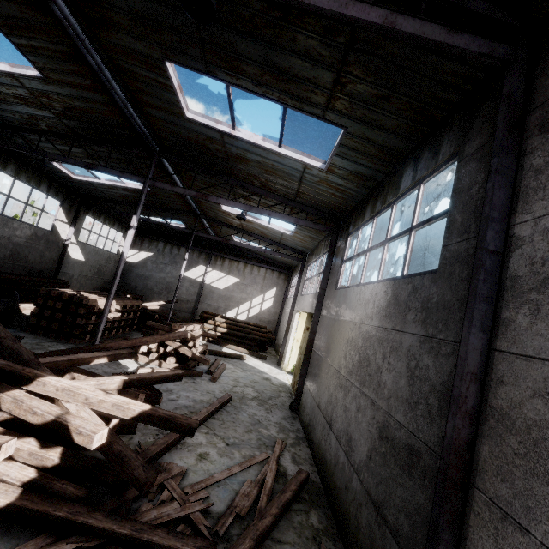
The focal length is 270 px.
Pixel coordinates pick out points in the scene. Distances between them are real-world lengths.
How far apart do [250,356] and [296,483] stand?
13611 mm

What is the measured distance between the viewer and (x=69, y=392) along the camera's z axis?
495 cm

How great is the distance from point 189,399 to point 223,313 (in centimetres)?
1706

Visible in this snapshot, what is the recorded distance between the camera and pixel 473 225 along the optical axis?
362 centimetres

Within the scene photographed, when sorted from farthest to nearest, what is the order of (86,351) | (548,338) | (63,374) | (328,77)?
(86,351) → (63,374) → (328,77) → (548,338)

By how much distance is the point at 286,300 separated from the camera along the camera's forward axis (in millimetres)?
25172

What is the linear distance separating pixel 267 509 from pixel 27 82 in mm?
12880

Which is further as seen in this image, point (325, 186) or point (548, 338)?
point (325, 186)

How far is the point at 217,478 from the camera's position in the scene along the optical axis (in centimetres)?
564

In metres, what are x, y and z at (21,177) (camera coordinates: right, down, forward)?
(-13.16, -5.01, 14.25)

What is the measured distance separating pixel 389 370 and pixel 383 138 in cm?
496

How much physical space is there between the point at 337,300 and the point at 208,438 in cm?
541

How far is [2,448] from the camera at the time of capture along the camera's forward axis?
385 centimetres

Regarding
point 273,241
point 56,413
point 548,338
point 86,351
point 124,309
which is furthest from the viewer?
point 273,241

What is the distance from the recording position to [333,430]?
655 cm

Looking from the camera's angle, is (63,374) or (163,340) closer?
(63,374)

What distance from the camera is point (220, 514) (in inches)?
189

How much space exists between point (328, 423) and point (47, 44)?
38.7 ft

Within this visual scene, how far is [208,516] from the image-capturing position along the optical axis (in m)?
4.69

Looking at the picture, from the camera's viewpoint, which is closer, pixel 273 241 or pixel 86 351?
pixel 86 351

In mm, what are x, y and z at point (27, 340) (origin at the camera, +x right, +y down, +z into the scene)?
(-10009, 2654, 11102)

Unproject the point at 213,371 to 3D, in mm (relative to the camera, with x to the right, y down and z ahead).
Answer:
(-2838, 4466, 12703)

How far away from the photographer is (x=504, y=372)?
2.67 metres
